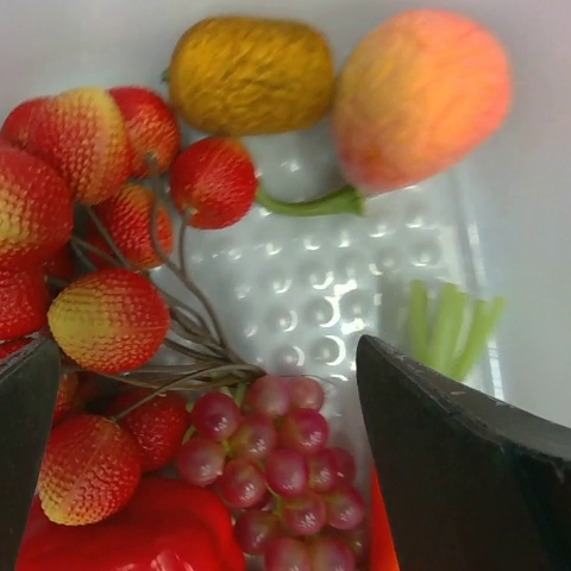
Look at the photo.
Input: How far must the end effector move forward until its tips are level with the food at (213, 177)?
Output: 0.077 m.
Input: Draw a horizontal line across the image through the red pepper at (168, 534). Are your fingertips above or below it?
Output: Above.
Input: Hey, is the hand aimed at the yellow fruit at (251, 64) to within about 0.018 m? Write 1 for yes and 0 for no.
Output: 0
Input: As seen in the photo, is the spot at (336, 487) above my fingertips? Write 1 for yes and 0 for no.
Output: 0.
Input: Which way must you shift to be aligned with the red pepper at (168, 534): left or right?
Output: Left.
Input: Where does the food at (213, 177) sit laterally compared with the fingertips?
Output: 0.003 m to the right.
